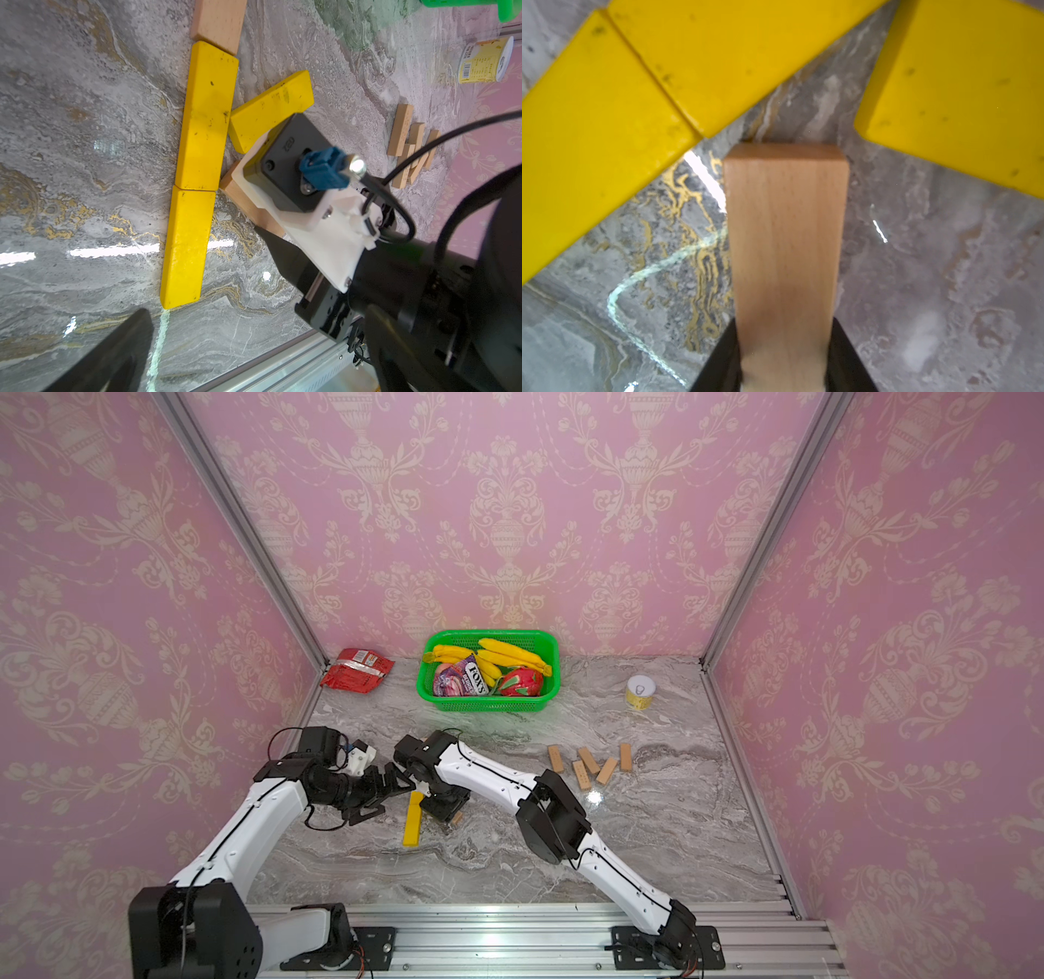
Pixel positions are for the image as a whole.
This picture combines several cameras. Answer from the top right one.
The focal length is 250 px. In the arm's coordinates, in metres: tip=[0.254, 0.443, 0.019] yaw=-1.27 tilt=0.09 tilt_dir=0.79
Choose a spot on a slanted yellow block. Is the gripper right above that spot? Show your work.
Slanted yellow block: at (1003, 97)
Going straight down, the gripper lands at: (782, 332)
Gap right in the picture: about 0.045 m
Gap up in the picture: about 0.079 m
Picture right, in the arm's axes = (cos(yaw), sin(yaw)) = (cos(-1.27), sin(-1.27)) = (0.296, -0.955)
Picture up, in the arm's axes = (-sin(yaw), cos(yaw)) = (0.955, 0.296)
Move = gap right * picture right + gap up * picture up = 0.045 * (0.296, -0.955) + 0.079 * (0.955, 0.296) = (0.089, -0.020) m
Goal = tip + move = (0.254, 0.443) + (0.089, -0.020) = (0.343, 0.423) m
Distance to move = sqrt(0.089^2 + (-0.020)^2) = 0.091 m
Lined up (within 0.02 m)? 0.091 >= 0.02, so no
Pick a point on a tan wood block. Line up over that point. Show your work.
Tan wood block: at (784, 260)
Going straight down, the gripper lands at: (782, 332)
Gap right in the picture: about 0.002 m
Gap up in the picture: about 0.040 m
Picture right, in the arm's axes = (cos(yaw), sin(yaw)) = (cos(-1.27), sin(-1.27)) = (0.296, -0.955)
Picture up, in the arm's axes = (-sin(yaw), cos(yaw)) = (0.955, 0.296)
Move = gap right * picture right + gap up * picture up = 0.002 * (0.296, -0.955) + 0.040 * (0.955, 0.296) = (0.039, 0.010) m
Goal = tip + move = (0.254, 0.443) + (0.039, 0.010) = (0.293, 0.453) m
Distance to move = sqrt(0.039^2 + 0.010^2) = 0.040 m
Already lined up (within 0.02 m)? 0.040 >= 0.02, so no
